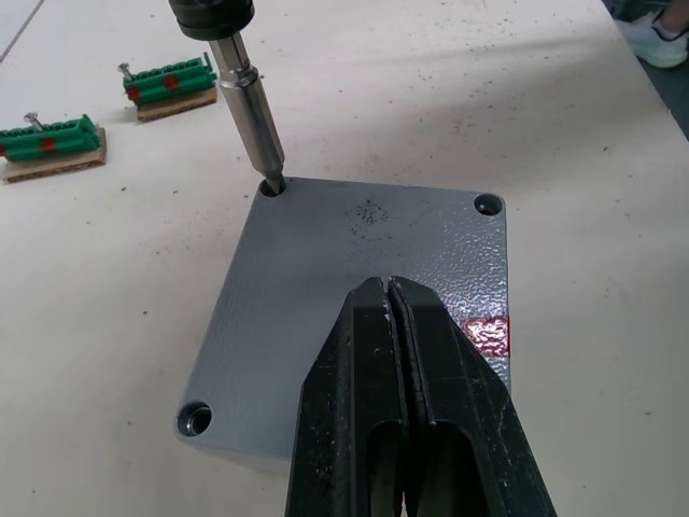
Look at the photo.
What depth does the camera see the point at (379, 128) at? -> About 21.0 cm from the camera.
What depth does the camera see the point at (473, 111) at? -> About 21.4 cm from the camera.
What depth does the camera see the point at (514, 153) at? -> About 19.7 cm from the camera.
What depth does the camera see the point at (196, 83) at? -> About 22.8 cm from the camera.
